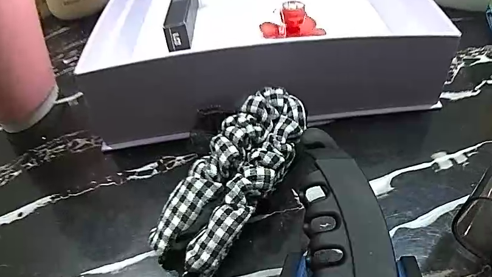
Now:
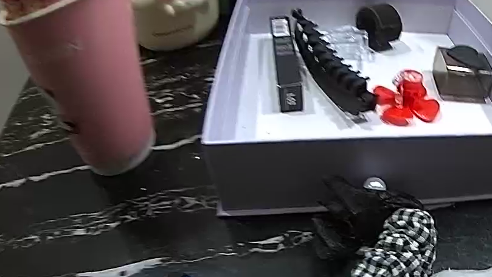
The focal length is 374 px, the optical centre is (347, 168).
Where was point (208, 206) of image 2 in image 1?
[96, 144]
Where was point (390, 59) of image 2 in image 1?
[285, 0]
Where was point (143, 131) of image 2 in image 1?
[44, 84]
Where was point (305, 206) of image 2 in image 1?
[179, 132]
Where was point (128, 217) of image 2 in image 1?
[28, 165]
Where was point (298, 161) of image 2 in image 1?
[160, 81]
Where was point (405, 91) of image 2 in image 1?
[288, 20]
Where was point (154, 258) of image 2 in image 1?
[46, 196]
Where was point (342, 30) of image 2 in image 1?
out of view
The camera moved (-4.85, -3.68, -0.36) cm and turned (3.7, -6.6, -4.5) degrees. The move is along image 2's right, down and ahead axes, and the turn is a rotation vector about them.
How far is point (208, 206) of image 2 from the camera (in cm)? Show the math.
Same point in image 1: (96, 144)
Lens distortion: too large to triangulate
Estimated depth ≈ 22.0 cm
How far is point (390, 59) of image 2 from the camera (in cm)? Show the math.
Same point in image 1: (285, 0)
Lens distortion: too large to triangulate
Estimated depth ≈ 33.9 cm
